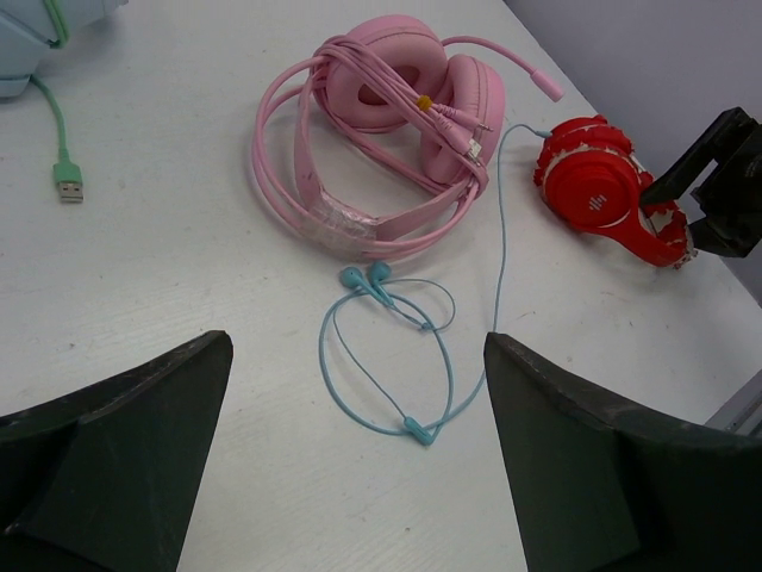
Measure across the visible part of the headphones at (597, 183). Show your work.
True size ~ 17.3 cm
Edges: (555, 127), (658, 266)
Size in the image = sqrt((658 - 555)**2 + (266 - 127)**2) = 173 px
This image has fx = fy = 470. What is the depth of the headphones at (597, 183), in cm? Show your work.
Depth = focal length * true size / size in the image = 470 * 17.3 / 173 = 47.0 cm
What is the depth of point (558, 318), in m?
0.411
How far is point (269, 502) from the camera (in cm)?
25.6
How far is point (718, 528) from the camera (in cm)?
5.4
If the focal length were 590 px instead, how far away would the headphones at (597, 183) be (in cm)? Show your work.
Depth = focal length * true size / size in the image = 590 * 17.3 / 173 = 59.0 cm
